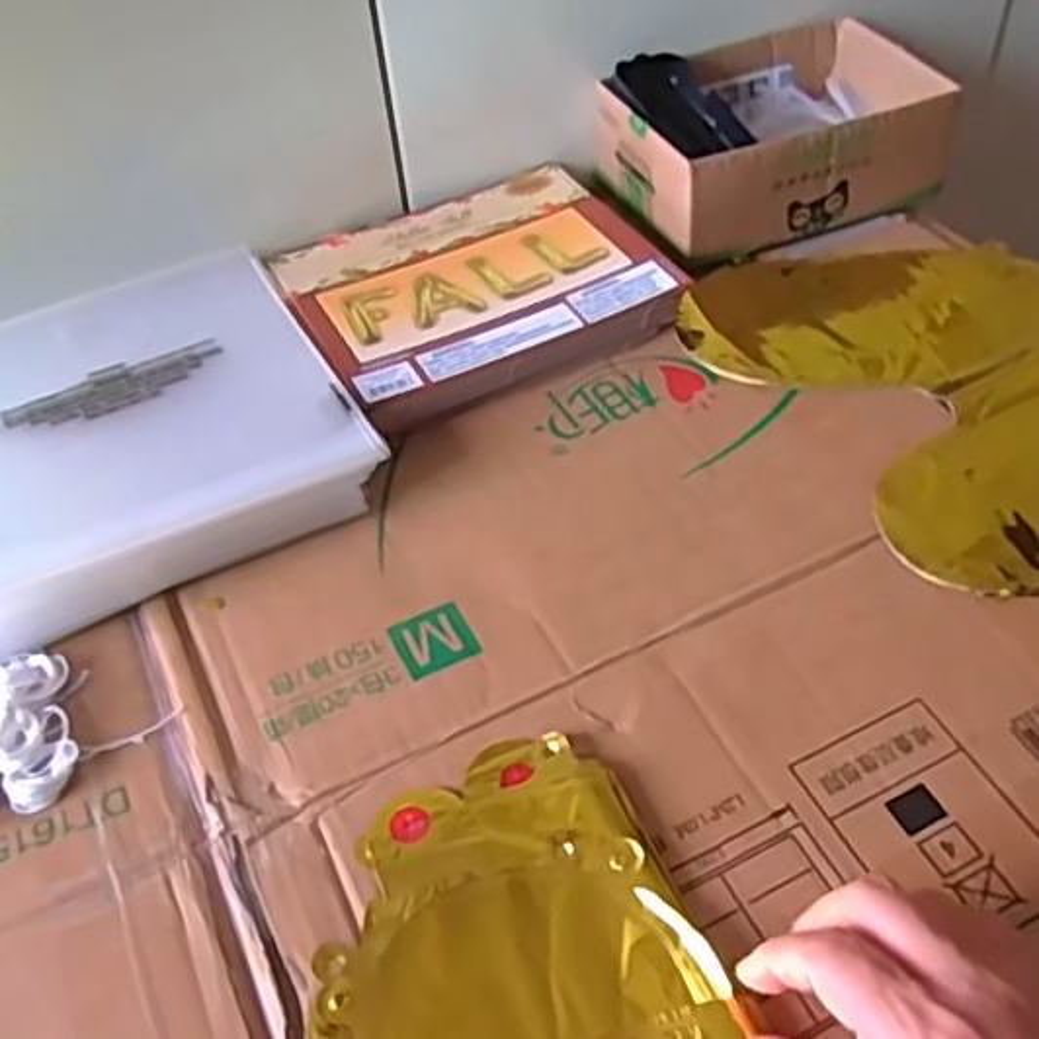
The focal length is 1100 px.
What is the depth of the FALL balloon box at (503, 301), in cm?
65.1
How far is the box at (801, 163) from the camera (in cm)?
68.9
